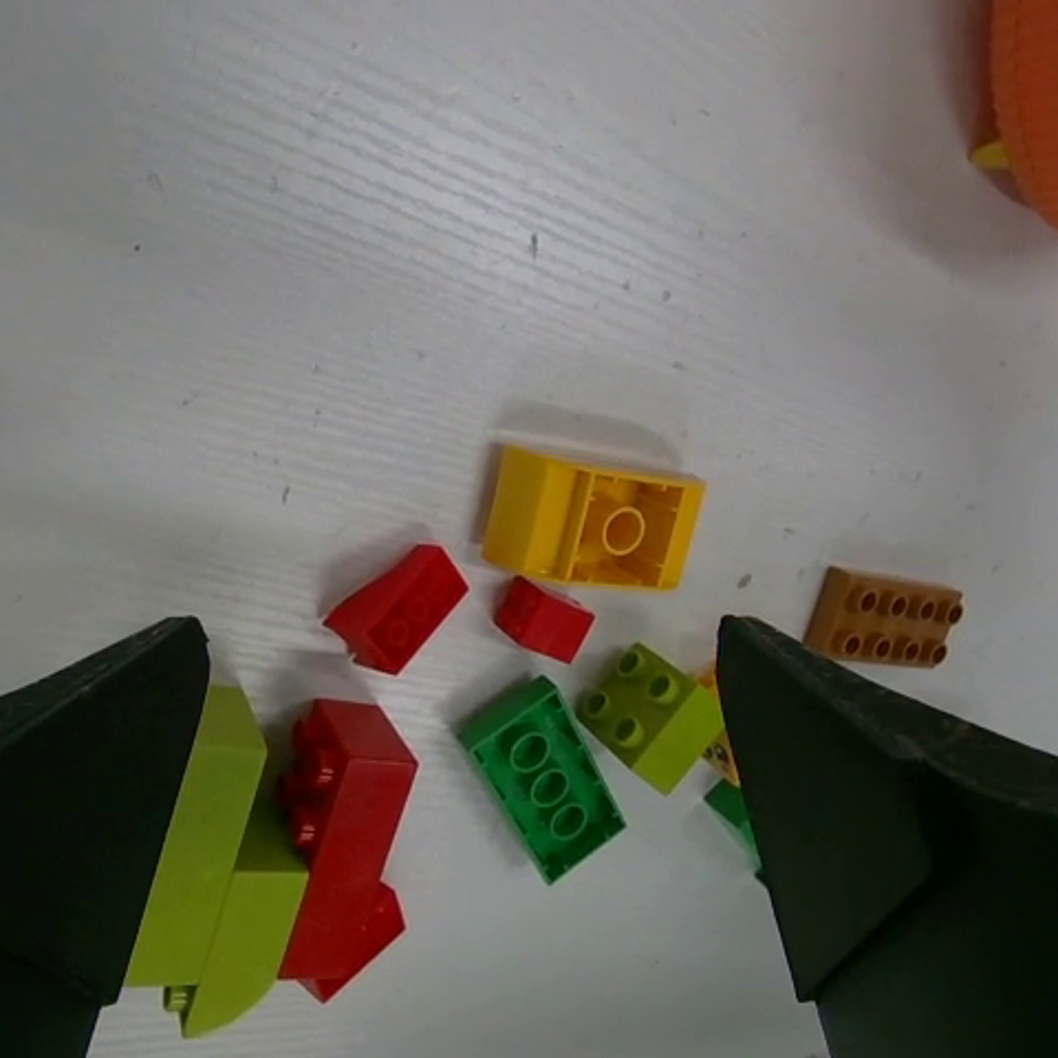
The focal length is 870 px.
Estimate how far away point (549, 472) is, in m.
0.219
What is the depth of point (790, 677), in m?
0.115
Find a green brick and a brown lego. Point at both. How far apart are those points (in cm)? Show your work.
Green brick: at (523, 743), depth ≈ 25.6 cm
Brown lego: at (871, 618), depth ≈ 30.3 cm
Gap in the image plane ≈ 12.9 cm
Depth gap = 30.3 − 25.6 = 4.7 cm
Straight-line distance = √(gap in the image plane² + depth gap²) = √(12.9² + 4.7²) = 13.7 cm
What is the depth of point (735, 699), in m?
0.140
